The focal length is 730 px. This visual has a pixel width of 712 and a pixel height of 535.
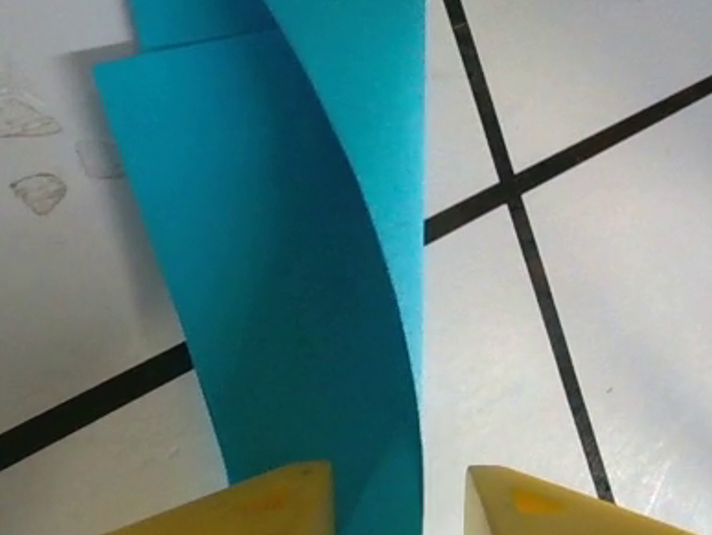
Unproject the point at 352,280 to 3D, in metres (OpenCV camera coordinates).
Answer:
(0.000, 0.002, 0.109)

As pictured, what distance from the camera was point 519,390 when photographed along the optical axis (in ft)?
0.44

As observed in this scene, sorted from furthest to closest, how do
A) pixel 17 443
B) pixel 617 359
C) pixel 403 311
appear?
pixel 617 359
pixel 403 311
pixel 17 443

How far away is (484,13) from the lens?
0.417 feet

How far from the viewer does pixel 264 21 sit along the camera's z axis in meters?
0.10

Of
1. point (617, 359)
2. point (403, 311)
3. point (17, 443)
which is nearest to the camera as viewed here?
point (17, 443)

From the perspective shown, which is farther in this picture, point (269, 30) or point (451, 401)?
point (451, 401)

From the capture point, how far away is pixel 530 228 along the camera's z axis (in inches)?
5.27

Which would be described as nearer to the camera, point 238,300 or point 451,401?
point 238,300

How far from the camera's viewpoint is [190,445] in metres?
0.10

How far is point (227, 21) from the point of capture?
0.10 m

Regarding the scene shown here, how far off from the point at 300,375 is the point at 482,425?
40mm

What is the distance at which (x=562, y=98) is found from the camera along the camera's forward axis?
138 mm

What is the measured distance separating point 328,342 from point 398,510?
2.8cm

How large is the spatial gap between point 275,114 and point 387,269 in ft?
0.09

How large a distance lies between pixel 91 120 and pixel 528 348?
8.4cm

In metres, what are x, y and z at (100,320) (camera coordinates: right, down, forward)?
(-0.032, 0.007, 0.093)

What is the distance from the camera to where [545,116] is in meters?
0.14

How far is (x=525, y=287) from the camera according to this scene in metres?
0.13

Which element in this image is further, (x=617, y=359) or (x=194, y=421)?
(x=617, y=359)

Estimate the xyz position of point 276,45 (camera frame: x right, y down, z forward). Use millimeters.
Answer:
(-11, -31, 101)

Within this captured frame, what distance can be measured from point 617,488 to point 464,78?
0.290 feet

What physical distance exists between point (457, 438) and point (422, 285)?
0.095 ft
